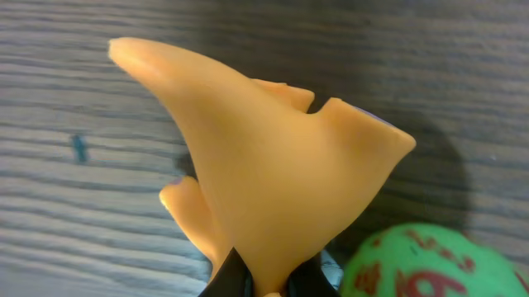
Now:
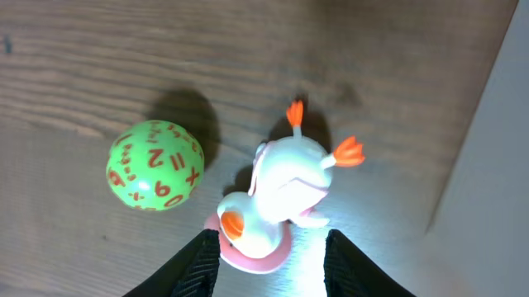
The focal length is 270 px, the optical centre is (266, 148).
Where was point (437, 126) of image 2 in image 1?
out of view
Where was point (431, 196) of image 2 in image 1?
out of view
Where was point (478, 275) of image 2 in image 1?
out of view
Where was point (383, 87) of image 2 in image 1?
out of view
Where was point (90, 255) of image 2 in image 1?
out of view
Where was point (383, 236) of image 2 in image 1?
out of view
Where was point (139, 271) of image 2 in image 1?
out of view
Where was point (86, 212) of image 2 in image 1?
out of view
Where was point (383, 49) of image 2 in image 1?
out of view
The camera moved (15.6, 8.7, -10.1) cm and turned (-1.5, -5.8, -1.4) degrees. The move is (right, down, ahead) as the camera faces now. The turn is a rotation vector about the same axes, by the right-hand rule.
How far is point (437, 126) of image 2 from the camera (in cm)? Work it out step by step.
In image 1: out of view, so can't triangulate
Depth ≈ 19.5 cm
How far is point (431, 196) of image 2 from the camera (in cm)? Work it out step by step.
In image 1: out of view, so can't triangulate
Depth ≈ 20.4 cm
